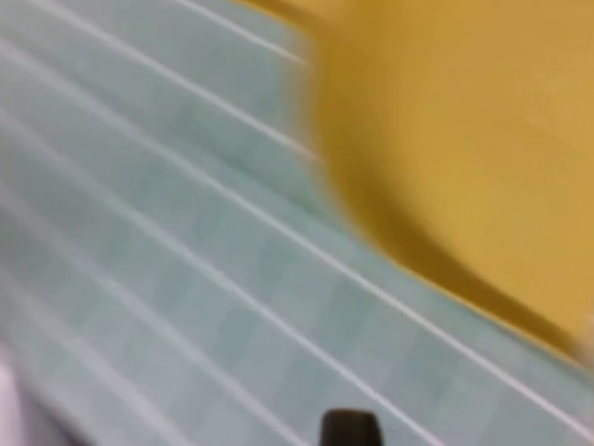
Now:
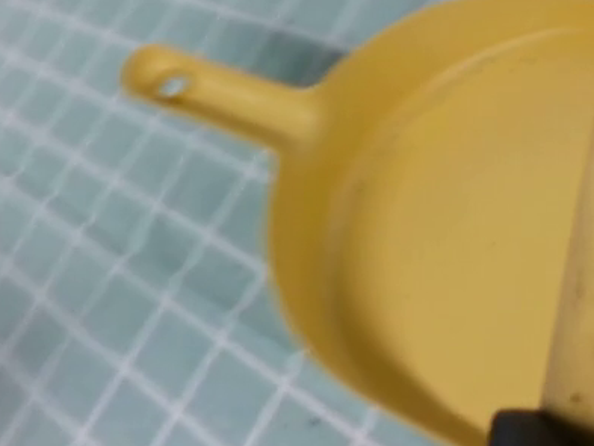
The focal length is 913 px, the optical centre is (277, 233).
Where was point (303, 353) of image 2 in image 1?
[355, 234]
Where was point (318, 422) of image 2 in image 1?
[373, 297]
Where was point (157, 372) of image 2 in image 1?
[209, 249]
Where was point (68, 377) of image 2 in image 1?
[117, 252]
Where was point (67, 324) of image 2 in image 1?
[109, 201]
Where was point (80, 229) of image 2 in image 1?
[111, 106]
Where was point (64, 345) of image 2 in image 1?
[108, 221]
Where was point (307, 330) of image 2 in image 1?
[366, 216]
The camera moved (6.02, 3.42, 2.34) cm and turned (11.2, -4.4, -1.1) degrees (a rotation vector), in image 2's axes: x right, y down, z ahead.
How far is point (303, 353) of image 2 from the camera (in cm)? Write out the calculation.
In image 1: (355, 234)
Lens distortion: small
Without the rotation = (355, 234) rotated by (-11.2, 4.4, 1.1) degrees = (427, 418)
Disparity in x = 427 - 303 = 124 px
Pixels from centre = 427 - 277 = 150 px
Depth = (focal length × move right - pixels from centre × move ahead) / disparity = (913 × 6.02 - 150 × 2.34) / 124 = (5496.26 - 351) / 124 = 5145.26 / 124 = 41.5 cm
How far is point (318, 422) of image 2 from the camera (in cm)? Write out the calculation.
In image 1: (373, 297)
Lens distortion: small
Without the rotation = (373, 297) rotated by (-11.2, 4.4, 1.1) degrees = (446, 486)
Disparity in x = 446 - 318 = 128 px
Pixels from centre = 446 - 277 = 169 px
Depth = (focal length × move right - pixels from centre × move ahead) / disparity = (913 × 6.02 - 169 × 2.34) / 128 = (5496.26 - 395.46) / 128 = 5100.8 / 128 = 39.9 cm
